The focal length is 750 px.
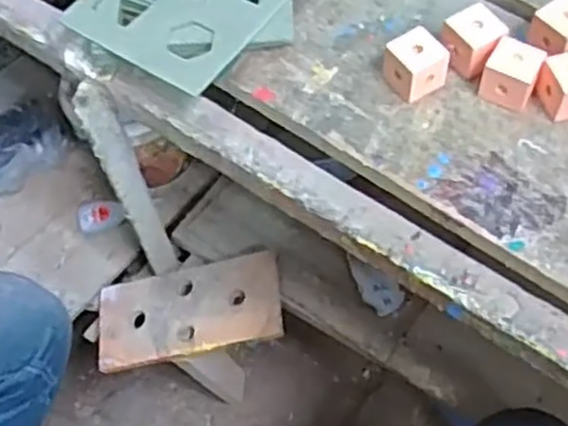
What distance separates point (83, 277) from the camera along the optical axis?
0.83 m

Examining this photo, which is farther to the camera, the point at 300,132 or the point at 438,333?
the point at 438,333

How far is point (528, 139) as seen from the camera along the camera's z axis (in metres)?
0.48

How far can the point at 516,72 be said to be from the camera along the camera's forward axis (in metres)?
0.47

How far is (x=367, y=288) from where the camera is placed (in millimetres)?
748

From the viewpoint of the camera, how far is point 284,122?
50.6 centimetres

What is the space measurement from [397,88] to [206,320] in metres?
0.37

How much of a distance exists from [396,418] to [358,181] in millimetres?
639

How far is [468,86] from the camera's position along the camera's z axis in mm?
505

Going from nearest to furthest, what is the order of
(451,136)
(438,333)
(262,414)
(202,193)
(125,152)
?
(451,136)
(125,152)
(438,333)
(202,193)
(262,414)

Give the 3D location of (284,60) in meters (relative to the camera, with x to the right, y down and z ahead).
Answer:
(0.001, -0.106, 0.527)

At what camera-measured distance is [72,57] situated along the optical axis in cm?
56.3

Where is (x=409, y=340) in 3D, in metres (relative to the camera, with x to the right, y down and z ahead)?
(0.123, 0.125, 0.728)

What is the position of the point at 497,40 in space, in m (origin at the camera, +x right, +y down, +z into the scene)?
(0.141, -0.113, 0.485)

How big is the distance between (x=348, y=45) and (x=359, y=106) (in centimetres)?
5.6

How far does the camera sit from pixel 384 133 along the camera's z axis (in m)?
0.49

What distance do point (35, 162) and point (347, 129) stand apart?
502 millimetres

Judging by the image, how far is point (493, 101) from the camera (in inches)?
19.25

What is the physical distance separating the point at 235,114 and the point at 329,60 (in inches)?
3.03

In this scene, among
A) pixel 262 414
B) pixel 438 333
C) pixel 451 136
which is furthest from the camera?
pixel 262 414

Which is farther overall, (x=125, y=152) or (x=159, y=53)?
(x=125, y=152)

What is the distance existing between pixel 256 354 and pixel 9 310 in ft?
1.69

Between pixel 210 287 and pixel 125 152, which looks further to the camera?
pixel 210 287
